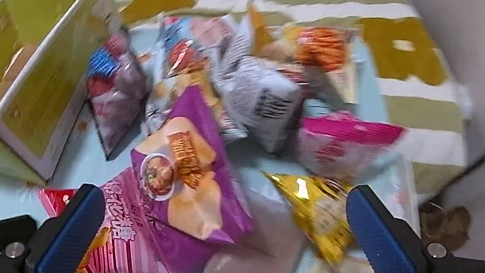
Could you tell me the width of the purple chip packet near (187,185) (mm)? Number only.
67
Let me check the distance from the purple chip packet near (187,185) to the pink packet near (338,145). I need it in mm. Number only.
122
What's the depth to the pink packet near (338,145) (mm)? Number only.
219
